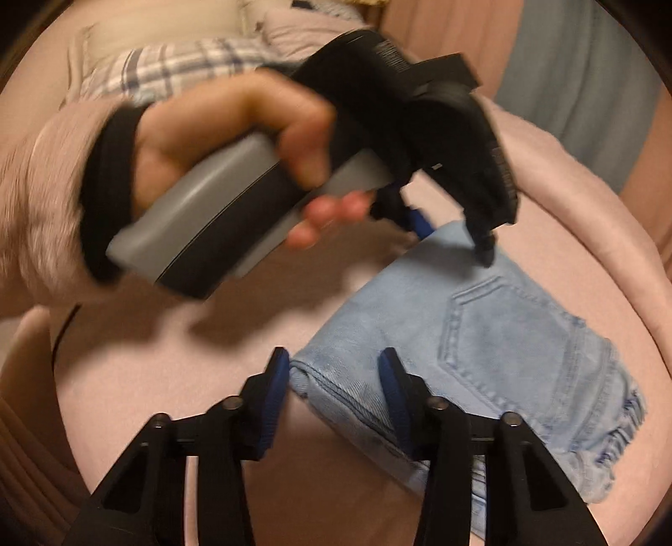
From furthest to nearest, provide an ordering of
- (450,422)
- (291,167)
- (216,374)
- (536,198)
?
1. (536,198)
2. (216,374)
3. (291,167)
4. (450,422)

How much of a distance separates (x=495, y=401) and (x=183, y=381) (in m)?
0.190

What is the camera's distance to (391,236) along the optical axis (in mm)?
232

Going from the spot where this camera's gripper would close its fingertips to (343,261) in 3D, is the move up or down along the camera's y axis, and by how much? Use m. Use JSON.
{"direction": "up", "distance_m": 0.055}

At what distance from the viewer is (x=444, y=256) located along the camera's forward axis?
183mm

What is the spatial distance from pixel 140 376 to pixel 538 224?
53.2 cm

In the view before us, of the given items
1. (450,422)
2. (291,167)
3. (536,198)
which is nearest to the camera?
(450,422)

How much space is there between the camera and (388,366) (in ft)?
0.357

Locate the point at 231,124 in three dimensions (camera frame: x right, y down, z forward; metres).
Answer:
(-0.037, -0.059, 0.077)

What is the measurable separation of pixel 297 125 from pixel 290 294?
0.120m

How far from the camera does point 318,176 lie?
0.096 m

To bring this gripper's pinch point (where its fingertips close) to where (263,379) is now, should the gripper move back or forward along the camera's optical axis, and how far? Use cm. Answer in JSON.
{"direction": "back", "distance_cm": 3.3}

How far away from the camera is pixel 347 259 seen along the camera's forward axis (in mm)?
207

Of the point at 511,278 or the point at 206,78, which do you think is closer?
the point at 511,278

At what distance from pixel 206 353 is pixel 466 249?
8.04 inches

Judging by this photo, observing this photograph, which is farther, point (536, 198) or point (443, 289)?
point (536, 198)

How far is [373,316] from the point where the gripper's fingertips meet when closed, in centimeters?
3.5

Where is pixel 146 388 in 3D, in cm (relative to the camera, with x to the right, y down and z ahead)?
(-11.9, 6.7, 12.4)

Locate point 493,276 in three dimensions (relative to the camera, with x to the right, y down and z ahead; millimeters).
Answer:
(126, -6, 176)

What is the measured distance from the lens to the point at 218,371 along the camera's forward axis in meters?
0.138

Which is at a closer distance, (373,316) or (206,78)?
(373,316)

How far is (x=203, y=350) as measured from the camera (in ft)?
0.476

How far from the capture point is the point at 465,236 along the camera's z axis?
0.199 metres

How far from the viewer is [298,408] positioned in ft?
0.435

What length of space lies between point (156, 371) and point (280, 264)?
12.0 centimetres

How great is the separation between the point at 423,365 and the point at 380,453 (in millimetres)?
54

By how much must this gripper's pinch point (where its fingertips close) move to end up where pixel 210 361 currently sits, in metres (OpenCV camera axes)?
(-0.076, 0.011, 0.012)
